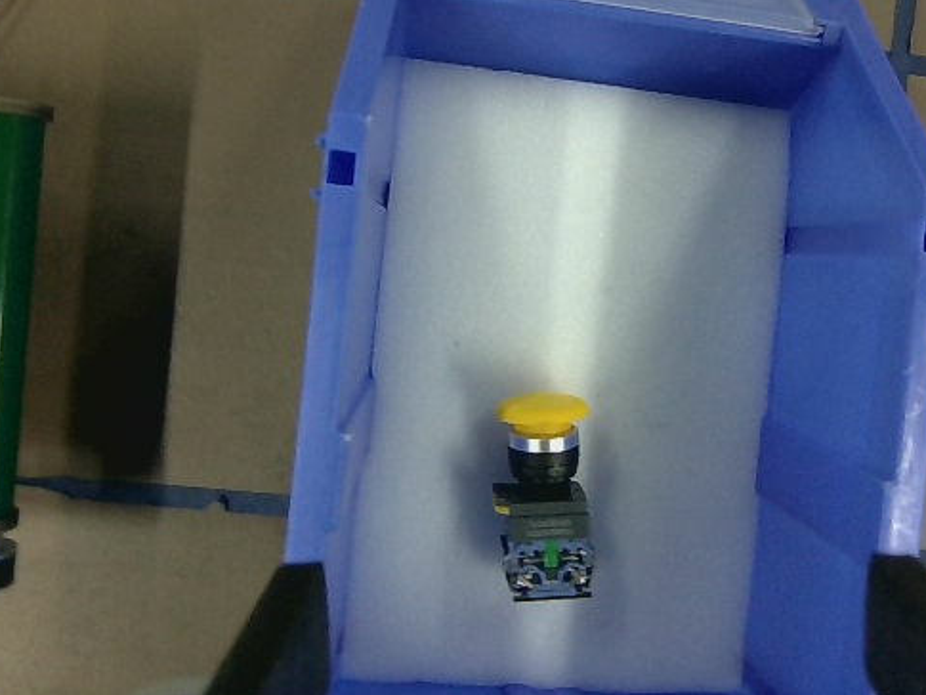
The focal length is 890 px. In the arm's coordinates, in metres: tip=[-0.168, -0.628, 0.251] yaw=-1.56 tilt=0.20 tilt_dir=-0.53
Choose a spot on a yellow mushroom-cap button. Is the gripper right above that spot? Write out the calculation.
Yellow mushroom-cap button: at (533, 413)
Where the gripper would land: (508, 434)
Gap right in the image ≈ 0.010 m
Gap up in the image ≈ 0.008 m
Image right, in the arm's axes = (cos(yaw), sin(yaw)) = (cos(-1.56), sin(-1.56)) = (0.011, -1.000)
Image up, in the arm's axes = (-sin(yaw), cos(yaw)) = (1.000, 0.011)
Move = gap right × image right + gap up × image up = 0.010 × (0.011, -1.000) + 0.008 × (1.000, 0.011) = (0.008, -0.010) m
Target = tip + move = (-0.168, -0.628) + (0.008, -0.010) = (-0.160, -0.638) m
Distance to move = √(0.008² + (-0.010)²) = 0.013 m
Lined up (within 0.02 m)? 0.013 < 0.02, so yes
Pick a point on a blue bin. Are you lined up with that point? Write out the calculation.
Blue bin: at (461, 0)
Where the gripper would land: (508, 434)
Gap right in the image ≈ -0.017 m
Gap up in the image ≈ 0.169 m
Image right, in the arm's axes = (cos(yaw), sin(yaw)) = (cos(-1.56), sin(-1.56)) = (0.011, -1.000)
Image up, in the arm's axes = (-sin(yaw), cos(yaw)) = (1.000, 0.011)
Move = gap right × image right + gap up × image up = -0.017 × (0.011, -1.000) + 0.169 × (1.000, 0.011) = (0.169, 0.019) m
Target = tip + move = (-0.168, -0.628) + (0.169, 0.019) = (0.001, -0.609) m
Distance to move = √(0.169² + 0.019²) = 0.170 m
Lined up (within 0.02 m)? 0.170 ≥ 0.02, so no
